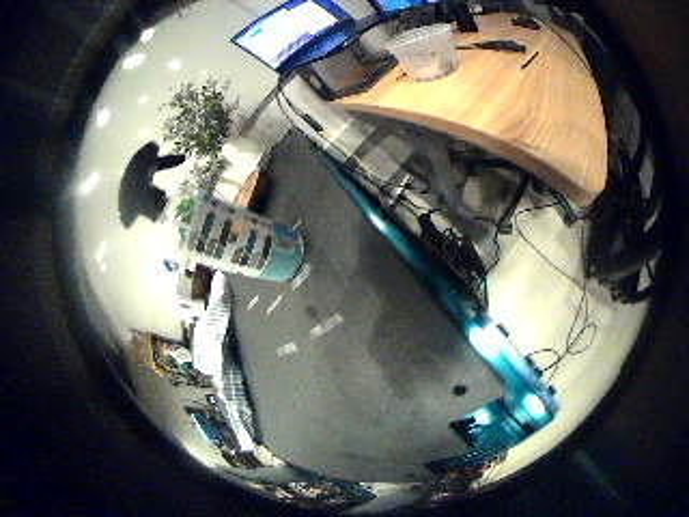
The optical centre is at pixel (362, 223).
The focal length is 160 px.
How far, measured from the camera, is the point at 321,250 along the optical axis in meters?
0.171

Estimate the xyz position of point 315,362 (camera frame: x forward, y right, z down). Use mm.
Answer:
(118, -49, 140)

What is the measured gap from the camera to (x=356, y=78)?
455mm

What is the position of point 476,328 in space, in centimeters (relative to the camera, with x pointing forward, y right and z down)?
(7.9, 7.3, 7.2)

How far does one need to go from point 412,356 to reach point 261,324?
8.90 inches

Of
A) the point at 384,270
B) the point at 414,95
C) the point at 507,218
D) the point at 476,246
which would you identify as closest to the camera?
the point at 384,270

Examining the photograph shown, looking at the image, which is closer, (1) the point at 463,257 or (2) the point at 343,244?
(2) the point at 343,244

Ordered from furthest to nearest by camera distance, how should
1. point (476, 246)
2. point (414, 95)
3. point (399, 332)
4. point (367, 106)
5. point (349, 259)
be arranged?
point (476, 246), point (367, 106), point (414, 95), point (349, 259), point (399, 332)

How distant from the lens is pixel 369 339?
0.105 m

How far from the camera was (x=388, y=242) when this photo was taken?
13.1 centimetres

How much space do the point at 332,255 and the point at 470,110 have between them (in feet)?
0.729

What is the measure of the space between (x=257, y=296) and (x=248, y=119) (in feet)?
2.152

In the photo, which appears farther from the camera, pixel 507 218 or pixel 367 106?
pixel 507 218

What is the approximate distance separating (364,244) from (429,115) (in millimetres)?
178

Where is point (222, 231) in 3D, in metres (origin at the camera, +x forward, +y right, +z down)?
(0.113, -0.127, 0.012)

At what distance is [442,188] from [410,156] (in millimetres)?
536

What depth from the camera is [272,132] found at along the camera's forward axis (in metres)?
0.576

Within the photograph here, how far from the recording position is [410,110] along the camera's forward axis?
0.200m

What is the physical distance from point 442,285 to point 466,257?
0.714m

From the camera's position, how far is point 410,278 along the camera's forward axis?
0.356ft

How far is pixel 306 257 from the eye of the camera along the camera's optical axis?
181 mm

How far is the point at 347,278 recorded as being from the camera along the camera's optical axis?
13.8 centimetres

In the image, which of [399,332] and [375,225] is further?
[375,225]
